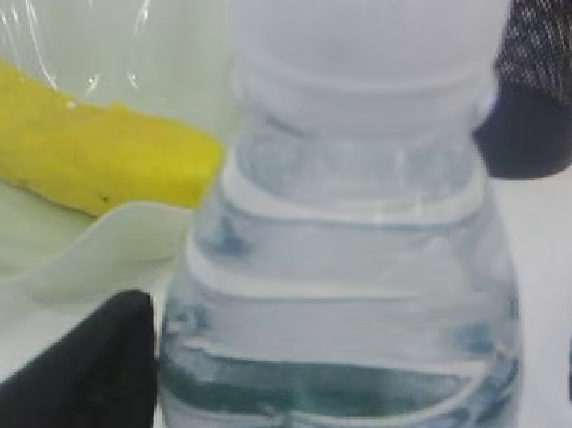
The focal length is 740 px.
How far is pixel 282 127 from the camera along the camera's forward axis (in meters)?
0.082

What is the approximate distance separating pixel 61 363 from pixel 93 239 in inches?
5.12

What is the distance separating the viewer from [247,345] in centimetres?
10.2

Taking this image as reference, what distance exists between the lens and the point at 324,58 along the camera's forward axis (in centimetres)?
7.3

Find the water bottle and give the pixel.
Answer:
(351, 263)

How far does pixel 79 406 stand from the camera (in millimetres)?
95

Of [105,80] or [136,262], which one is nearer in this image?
[136,262]

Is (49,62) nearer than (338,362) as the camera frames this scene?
No

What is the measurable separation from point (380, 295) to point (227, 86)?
0.274 meters

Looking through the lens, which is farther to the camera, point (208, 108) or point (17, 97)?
point (208, 108)

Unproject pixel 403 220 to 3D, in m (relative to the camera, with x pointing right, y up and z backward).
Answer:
(0.014, -0.001, -0.088)

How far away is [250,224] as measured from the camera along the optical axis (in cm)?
9.5

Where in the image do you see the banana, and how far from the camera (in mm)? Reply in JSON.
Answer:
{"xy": [20, 126], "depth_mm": 298}

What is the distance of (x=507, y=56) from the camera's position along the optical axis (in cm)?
30.0

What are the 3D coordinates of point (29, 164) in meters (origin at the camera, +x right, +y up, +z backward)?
(-0.096, 0.019, -0.292)

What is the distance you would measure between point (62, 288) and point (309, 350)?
18.2 centimetres

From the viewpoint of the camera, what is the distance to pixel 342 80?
0.074 m

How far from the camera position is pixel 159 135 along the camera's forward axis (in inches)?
10.34

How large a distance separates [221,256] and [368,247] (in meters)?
0.022
